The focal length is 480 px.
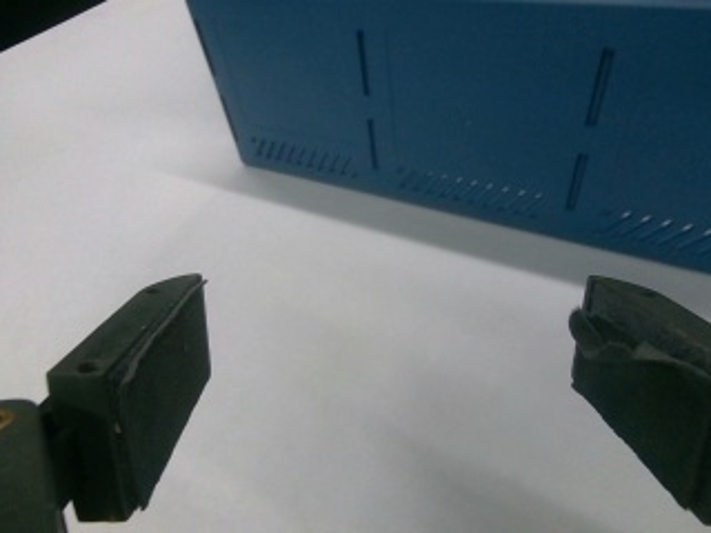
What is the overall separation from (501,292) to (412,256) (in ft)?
0.127

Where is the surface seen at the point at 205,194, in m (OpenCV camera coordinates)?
(-0.078, -0.038, 0.251)

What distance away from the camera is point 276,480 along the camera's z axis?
145 mm

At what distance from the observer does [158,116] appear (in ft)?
1.045

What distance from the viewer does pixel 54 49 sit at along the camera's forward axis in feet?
1.432

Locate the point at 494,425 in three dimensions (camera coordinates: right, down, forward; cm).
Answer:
(4.3, 4.9, 15.0)

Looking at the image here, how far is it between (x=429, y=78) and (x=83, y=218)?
191 mm

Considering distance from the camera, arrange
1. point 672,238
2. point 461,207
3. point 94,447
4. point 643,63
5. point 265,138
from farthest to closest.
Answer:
1. point 265,138
2. point 461,207
3. point 672,238
4. point 643,63
5. point 94,447

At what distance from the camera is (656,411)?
0.074 m

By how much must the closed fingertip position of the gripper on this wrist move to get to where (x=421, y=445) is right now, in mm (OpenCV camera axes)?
(13, 48, 36)

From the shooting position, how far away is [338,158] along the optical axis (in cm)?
22.6

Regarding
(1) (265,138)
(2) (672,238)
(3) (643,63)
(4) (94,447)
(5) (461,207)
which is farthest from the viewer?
(1) (265,138)

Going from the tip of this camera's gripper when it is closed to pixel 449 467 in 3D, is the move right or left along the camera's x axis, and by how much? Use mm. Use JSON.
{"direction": "right", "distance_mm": 21}

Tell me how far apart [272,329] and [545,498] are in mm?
107

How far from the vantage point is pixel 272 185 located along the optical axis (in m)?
0.248

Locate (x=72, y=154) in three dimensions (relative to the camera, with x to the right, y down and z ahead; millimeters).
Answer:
(-179, -71, 300)

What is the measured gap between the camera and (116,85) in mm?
365

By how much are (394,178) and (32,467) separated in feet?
0.600

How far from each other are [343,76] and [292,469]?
0.145 m

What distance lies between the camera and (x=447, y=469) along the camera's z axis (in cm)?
14.2

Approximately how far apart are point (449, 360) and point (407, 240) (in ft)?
0.200

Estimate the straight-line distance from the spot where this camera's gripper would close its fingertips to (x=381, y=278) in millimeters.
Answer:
84

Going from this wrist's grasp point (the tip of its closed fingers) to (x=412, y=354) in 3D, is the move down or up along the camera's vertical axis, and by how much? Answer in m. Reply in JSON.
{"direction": "down", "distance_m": 0.024}

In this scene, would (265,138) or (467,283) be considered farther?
(265,138)

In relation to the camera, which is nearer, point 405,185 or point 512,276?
point 512,276

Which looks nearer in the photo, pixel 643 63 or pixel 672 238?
pixel 643 63

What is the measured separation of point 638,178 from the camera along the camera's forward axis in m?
0.163
